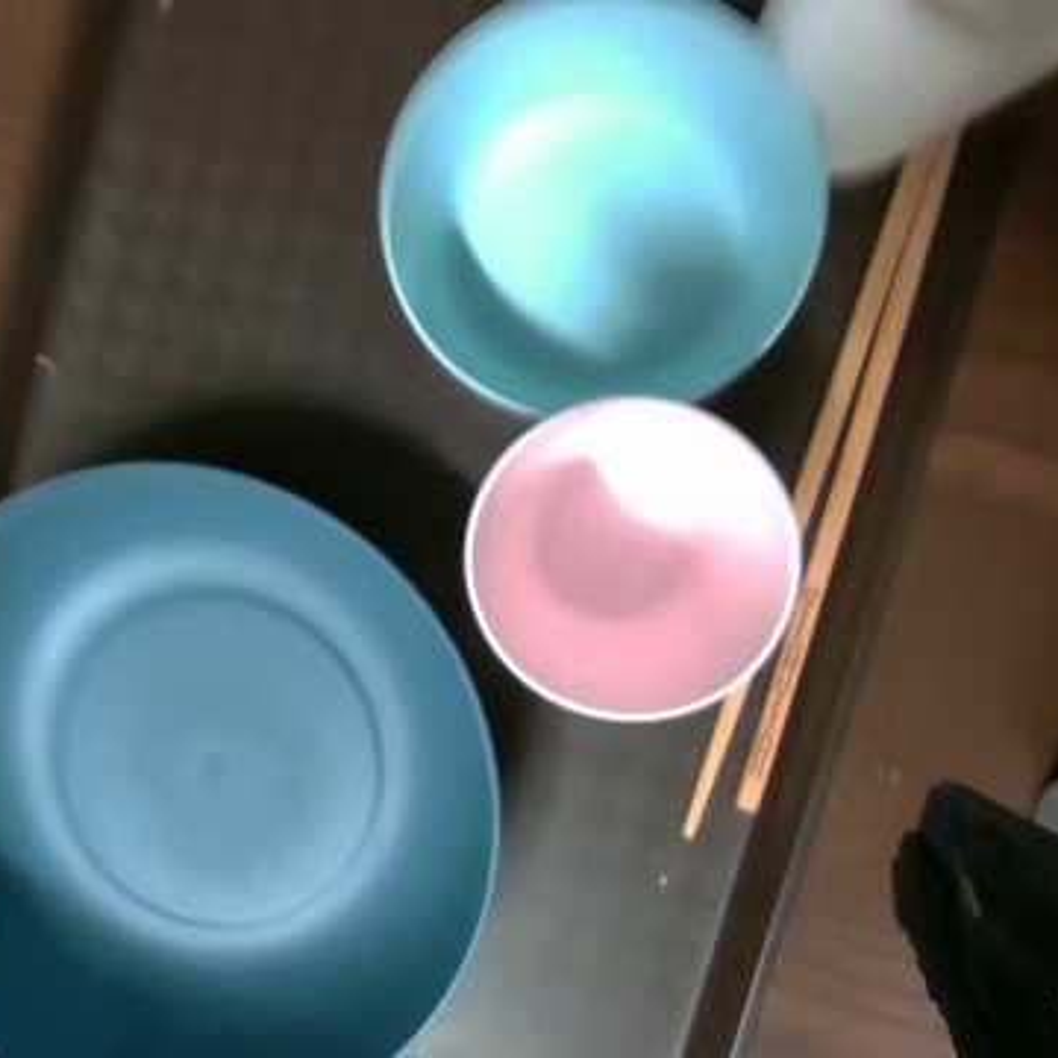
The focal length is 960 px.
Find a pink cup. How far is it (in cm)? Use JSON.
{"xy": [630, 539], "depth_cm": 24.4}
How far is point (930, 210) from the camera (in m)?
0.289
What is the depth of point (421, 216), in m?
0.283
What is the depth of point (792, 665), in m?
0.299
